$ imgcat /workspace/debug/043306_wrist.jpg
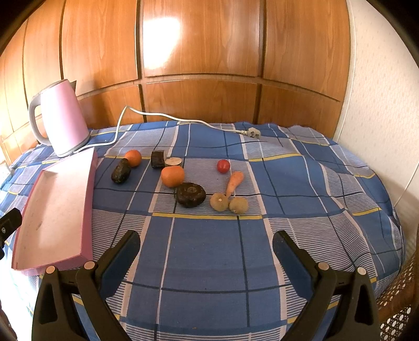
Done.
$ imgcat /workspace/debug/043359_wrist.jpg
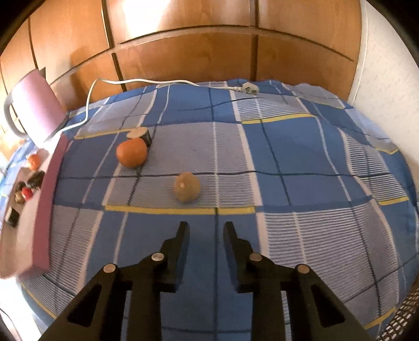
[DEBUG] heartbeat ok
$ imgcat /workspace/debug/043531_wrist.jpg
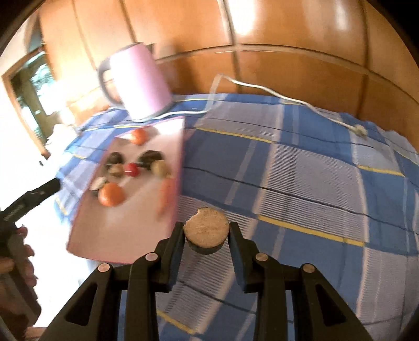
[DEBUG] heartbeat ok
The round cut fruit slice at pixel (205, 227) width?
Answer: 34 millimetres
